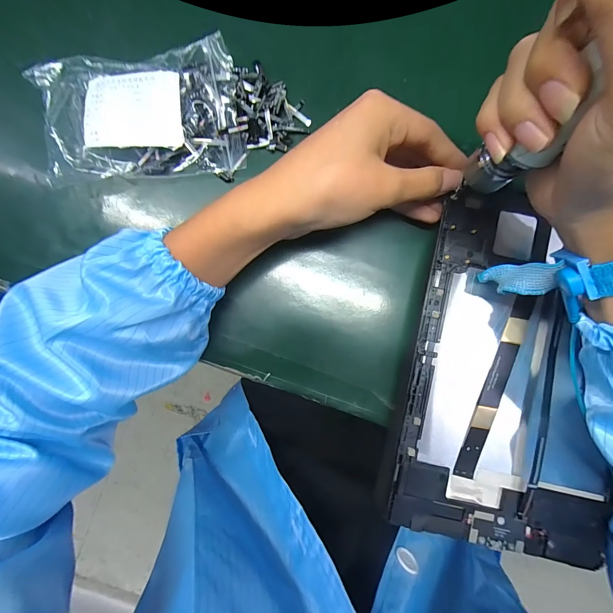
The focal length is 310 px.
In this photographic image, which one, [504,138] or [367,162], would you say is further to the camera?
[367,162]

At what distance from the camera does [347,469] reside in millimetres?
319

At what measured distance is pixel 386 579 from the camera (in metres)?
0.239

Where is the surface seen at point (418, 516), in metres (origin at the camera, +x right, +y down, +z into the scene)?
(0.074, 0.139, 0.207)

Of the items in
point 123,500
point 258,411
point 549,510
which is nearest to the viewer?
point 549,510

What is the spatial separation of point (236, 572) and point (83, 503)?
0.982 meters

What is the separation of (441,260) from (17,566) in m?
0.291

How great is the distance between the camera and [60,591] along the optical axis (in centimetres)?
16.9

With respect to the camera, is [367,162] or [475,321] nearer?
[367,162]

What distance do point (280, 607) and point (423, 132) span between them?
30.6 centimetres

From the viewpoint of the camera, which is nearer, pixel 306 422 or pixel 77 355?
pixel 77 355

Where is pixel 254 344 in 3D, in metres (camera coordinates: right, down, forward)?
(-0.040, 0.030, 0.242)

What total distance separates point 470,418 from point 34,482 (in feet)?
0.877

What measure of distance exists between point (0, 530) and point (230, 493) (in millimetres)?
183

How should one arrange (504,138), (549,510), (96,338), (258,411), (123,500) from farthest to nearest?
1. (123,500)
2. (258,411)
3. (549,510)
4. (96,338)
5. (504,138)

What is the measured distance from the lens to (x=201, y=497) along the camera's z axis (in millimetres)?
270

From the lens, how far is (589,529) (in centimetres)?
20.8

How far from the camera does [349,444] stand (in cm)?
33.3

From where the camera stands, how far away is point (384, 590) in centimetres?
23.1

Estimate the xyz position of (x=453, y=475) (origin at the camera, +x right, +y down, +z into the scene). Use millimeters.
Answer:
(100, 114, 212)

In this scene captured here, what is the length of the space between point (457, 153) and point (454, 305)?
0.336ft

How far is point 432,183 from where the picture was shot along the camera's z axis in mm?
199

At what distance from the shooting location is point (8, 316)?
0.174 m
